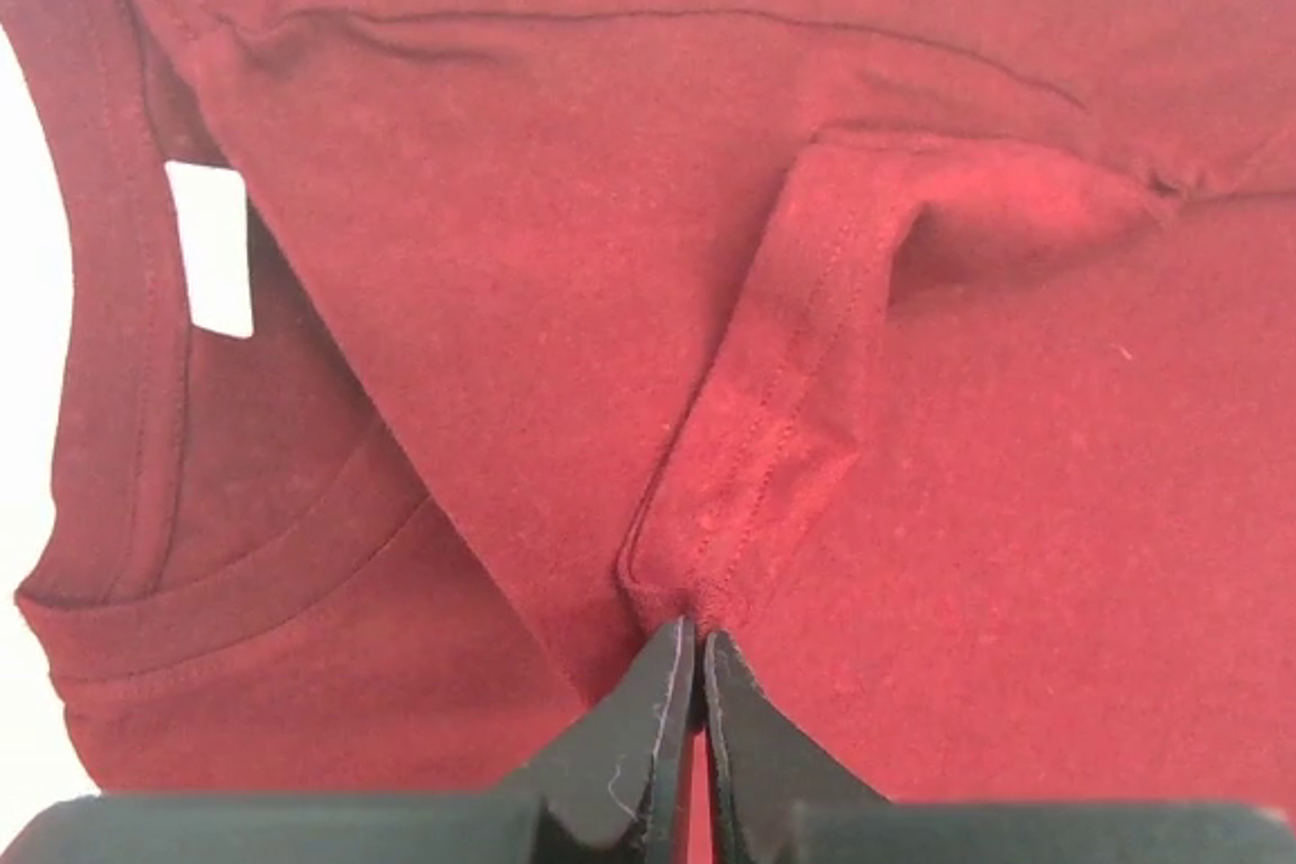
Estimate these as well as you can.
### What is the longest dimension of the white label?
A) 1.9 cm
B) 3.5 cm
B

### The white label width?
1.4 cm.

### I'd like the distance from the camera to the maroon cloth.
A) 10.8 cm
B) 22.8 cm
B

